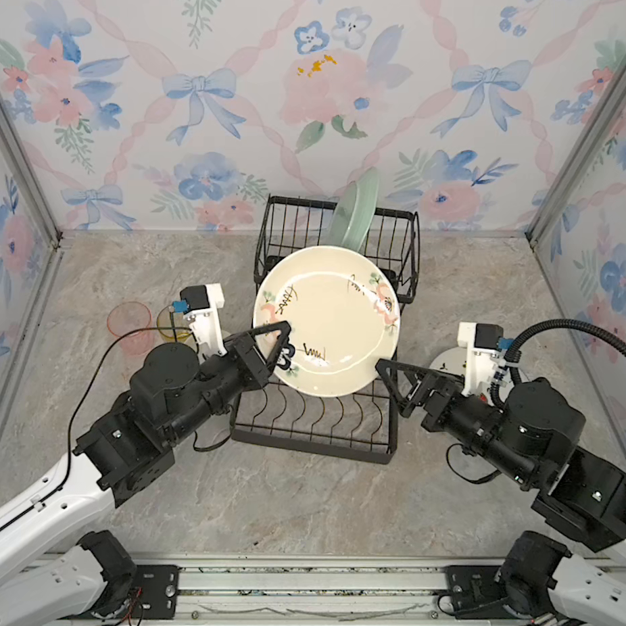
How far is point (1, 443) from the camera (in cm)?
91.6
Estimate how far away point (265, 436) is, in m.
0.892
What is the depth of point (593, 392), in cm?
102.2
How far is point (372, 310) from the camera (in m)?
0.685
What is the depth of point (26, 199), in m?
1.135
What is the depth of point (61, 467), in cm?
49.8
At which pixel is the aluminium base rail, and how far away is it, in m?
(397, 613), 0.738 m
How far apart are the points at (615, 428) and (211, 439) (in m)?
0.779
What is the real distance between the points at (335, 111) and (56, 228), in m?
0.723
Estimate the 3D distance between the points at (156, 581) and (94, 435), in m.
0.371
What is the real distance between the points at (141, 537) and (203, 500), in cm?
11.0
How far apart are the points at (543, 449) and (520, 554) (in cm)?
26.2
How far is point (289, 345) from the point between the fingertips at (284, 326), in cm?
2.6
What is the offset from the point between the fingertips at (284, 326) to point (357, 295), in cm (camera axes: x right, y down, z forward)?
9.8, -4.1, 1.0
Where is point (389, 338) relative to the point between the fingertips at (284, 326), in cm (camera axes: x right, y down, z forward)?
14.0, 1.7, 0.4
